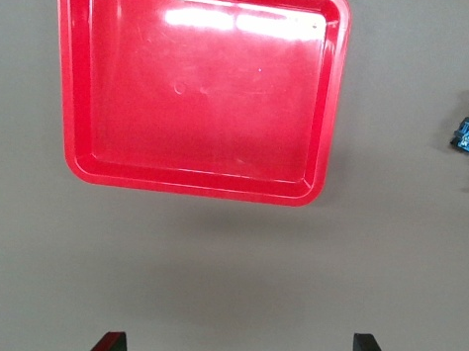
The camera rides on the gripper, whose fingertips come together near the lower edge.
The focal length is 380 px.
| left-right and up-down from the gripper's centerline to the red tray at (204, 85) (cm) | left 6.7 and up 17.5 |
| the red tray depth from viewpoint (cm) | 48.4 |
